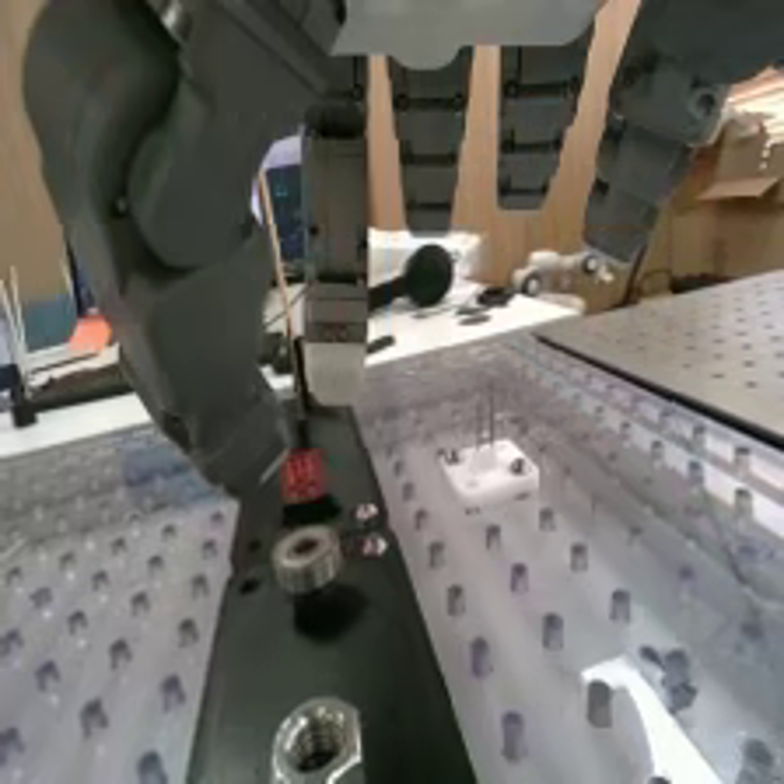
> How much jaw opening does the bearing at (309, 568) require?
Just about 22 mm.
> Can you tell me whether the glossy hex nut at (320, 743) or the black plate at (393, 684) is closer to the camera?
The glossy hex nut, it seems.
